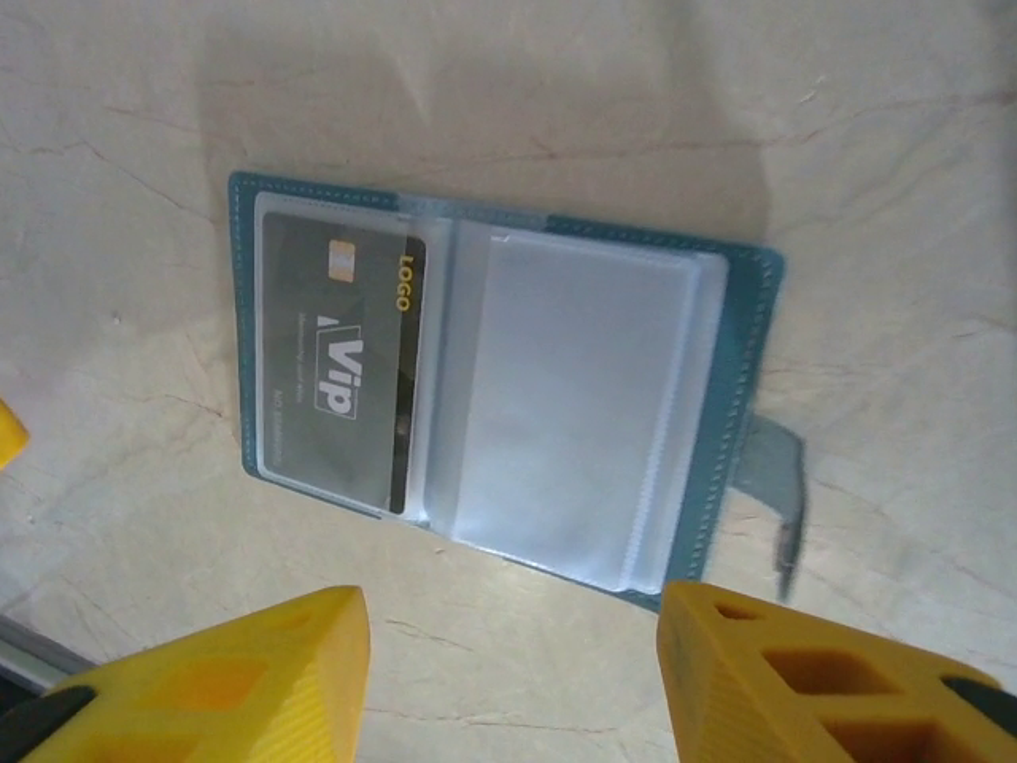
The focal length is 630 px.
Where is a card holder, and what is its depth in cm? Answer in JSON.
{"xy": [549, 390], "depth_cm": 16.7}
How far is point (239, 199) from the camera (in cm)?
18.7
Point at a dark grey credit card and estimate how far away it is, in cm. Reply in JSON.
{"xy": [340, 285], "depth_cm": 17.9}
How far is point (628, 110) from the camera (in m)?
0.151
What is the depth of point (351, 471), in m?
0.196
